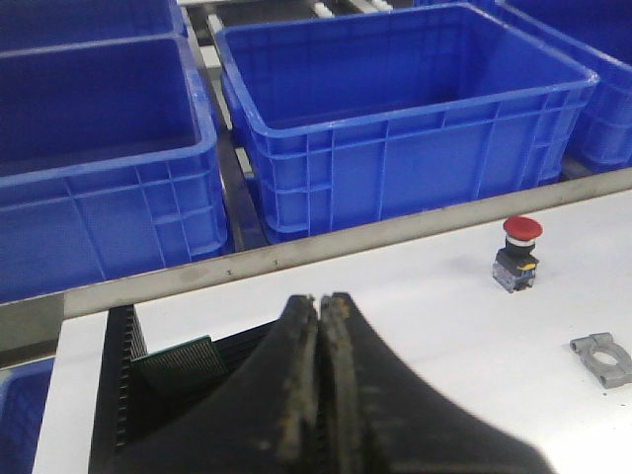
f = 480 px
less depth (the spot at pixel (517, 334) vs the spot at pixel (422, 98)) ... The spot at pixel (517, 334).
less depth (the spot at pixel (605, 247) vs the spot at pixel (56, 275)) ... The spot at pixel (56, 275).
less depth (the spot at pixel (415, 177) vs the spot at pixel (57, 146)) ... The spot at pixel (415, 177).
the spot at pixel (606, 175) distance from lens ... 69.0 centimetres.
